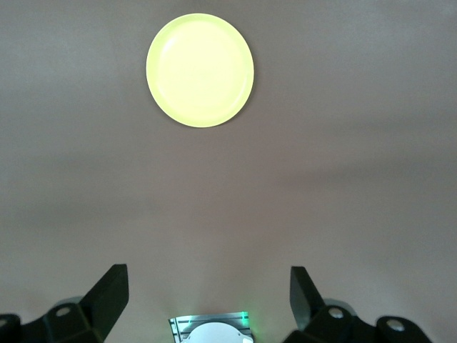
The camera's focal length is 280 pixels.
What does the yellow plate seen at x=198, y=62 measure across? Use meters. 0.183m
